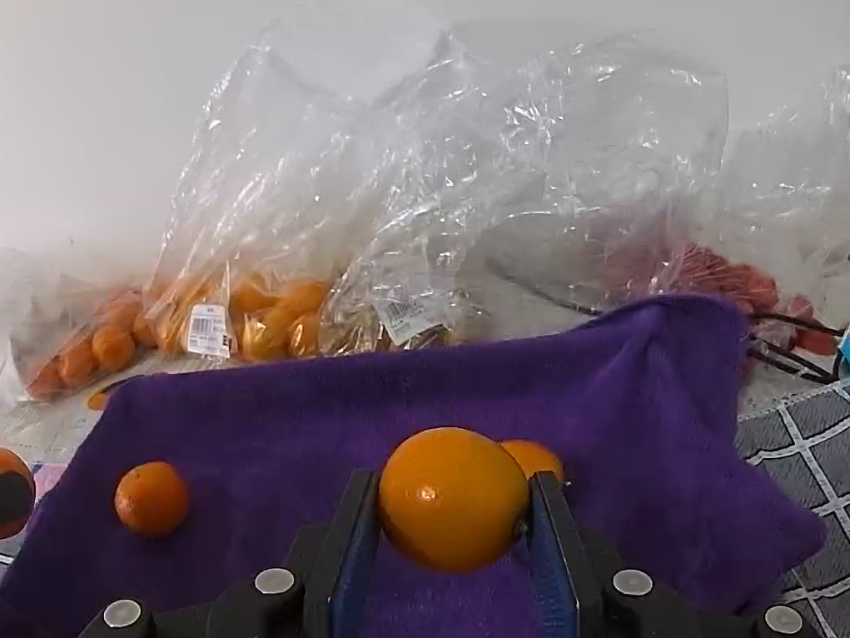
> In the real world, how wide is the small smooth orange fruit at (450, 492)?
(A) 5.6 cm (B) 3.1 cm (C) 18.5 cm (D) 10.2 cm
B
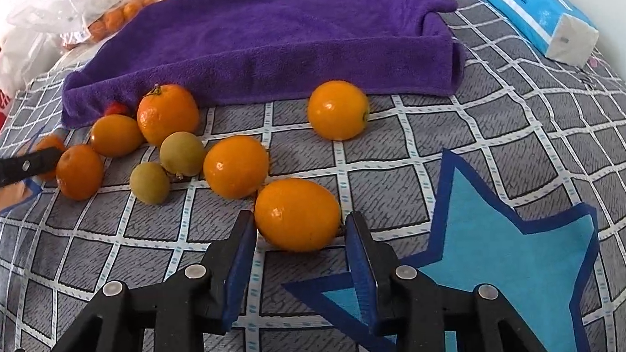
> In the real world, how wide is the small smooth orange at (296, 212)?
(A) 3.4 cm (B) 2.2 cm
A
